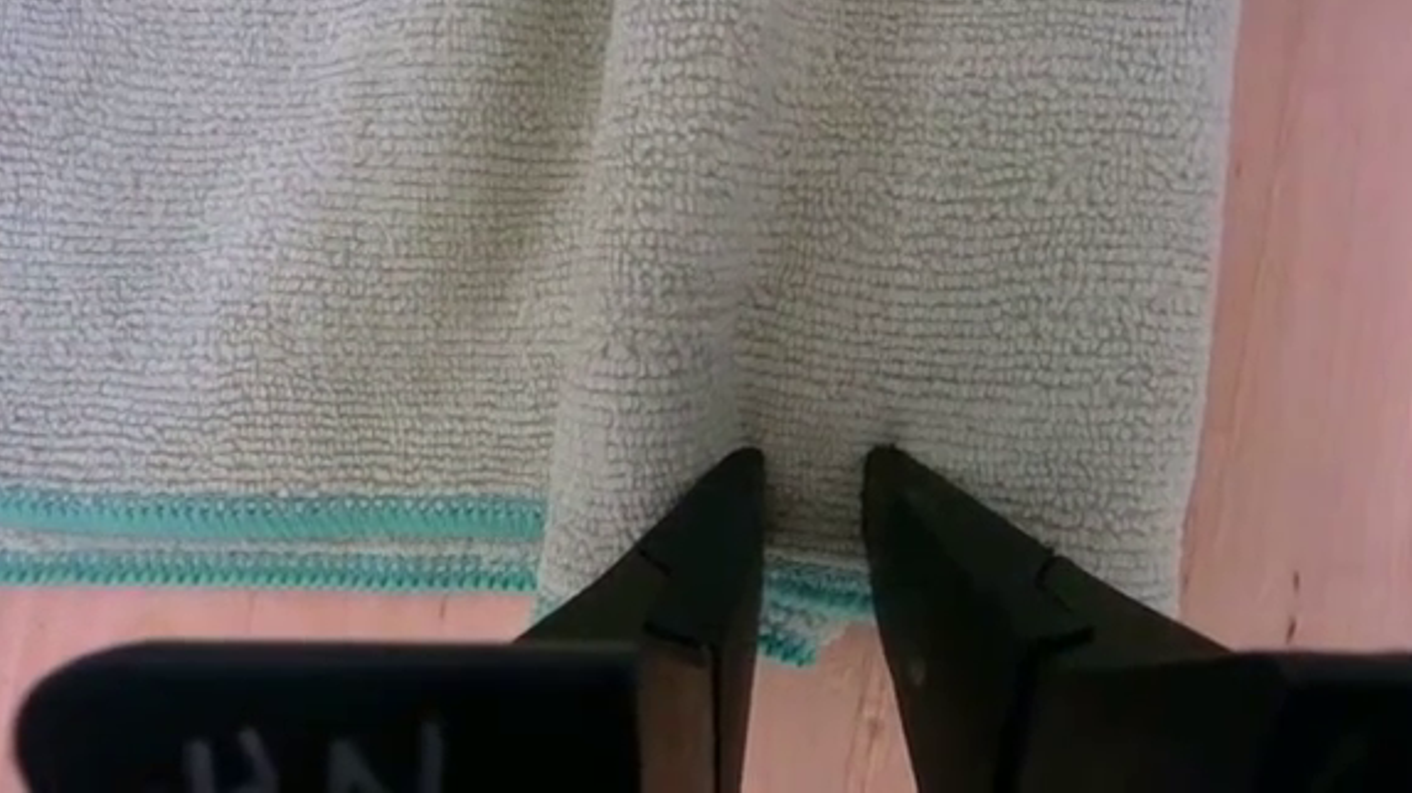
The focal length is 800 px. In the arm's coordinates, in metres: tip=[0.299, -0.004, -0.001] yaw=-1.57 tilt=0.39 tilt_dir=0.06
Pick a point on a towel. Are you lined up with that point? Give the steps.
Towel: at (486, 205)
Going straight down, the gripper lands at: (817, 496)
Error right in the image ≈ -0.047 m
Error up in the image ≈ 0.042 m
Image right, in the arm's axes = (cos(yaw), sin(yaw)) = (cos(-1.57), sin(-1.57)) = (0.001, -1.000)
Image up, in the arm's axes = (-sin(yaw), cos(yaw)) = (1.000, 0.001)
Move = error right × image right + error up × image up = -0.047 × (0.001, -1.000) + 0.042 × (1.000, 0.001) = (0.042, 0.047) m
Goal = tip + move = (0.299, -0.004) + (0.042, 0.047) = (0.341, 0.043) m
Length of the move = √(0.042² + 0.047²) = 0.063 m
Lined up (within 0.02 m)? 0.063 ≥ 0.02, so no
